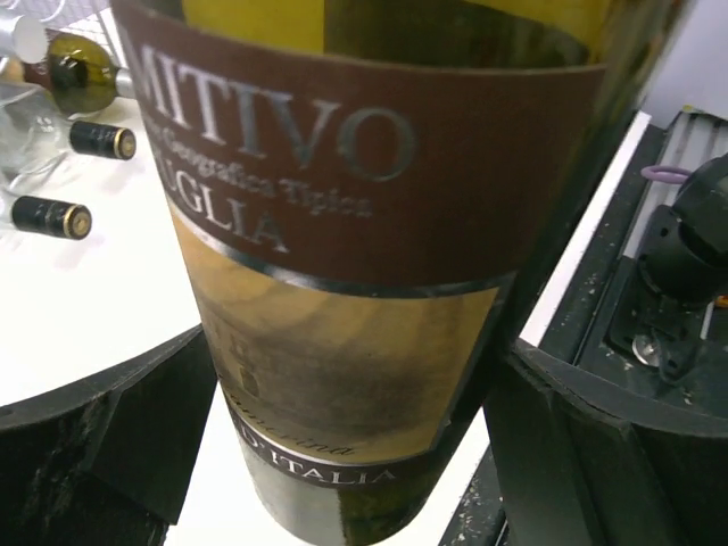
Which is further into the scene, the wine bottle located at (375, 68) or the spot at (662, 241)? spot at (662, 241)
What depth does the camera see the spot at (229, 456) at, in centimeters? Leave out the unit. 30.8
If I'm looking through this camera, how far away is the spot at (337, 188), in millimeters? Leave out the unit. 52
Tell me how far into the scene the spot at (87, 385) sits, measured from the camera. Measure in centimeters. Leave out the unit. 9.2
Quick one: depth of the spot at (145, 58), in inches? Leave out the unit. 2.0
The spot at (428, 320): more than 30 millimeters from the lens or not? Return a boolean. True
